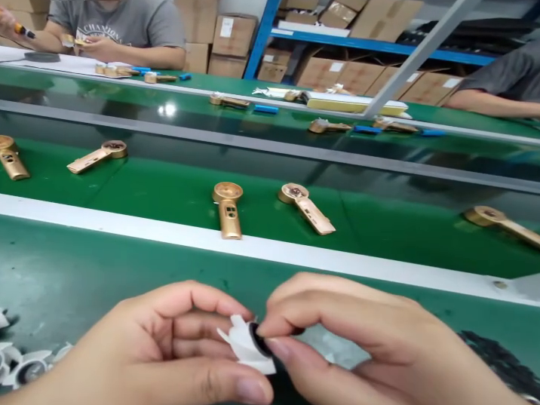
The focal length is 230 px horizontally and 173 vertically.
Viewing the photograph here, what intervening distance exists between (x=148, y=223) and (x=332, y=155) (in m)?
0.514

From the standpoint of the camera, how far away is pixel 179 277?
0.245 m

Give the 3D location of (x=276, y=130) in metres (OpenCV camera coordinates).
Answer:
(0.034, -0.745, 1.943)

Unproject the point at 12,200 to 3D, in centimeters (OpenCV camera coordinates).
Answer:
(-33.9, -0.4, 22.5)

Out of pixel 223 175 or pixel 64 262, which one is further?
pixel 223 175

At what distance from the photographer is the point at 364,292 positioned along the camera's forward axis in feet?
0.475

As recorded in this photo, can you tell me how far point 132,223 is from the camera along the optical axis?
26.7cm

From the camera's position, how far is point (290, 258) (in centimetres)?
30.4

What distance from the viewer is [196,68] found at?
1842 millimetres

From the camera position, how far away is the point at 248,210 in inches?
15.36

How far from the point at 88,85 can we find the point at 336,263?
1.029 m

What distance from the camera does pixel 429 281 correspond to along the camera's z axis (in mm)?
342

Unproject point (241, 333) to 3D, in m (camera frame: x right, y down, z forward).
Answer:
(-0.015, 0.093, 0.127)

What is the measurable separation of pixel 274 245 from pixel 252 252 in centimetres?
3.4

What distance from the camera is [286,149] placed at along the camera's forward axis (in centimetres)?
61.9

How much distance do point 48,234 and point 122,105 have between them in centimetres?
118.6

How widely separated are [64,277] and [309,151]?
23.36 inches

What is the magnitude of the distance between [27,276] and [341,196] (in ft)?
1.611

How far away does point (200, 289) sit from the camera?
0.139m
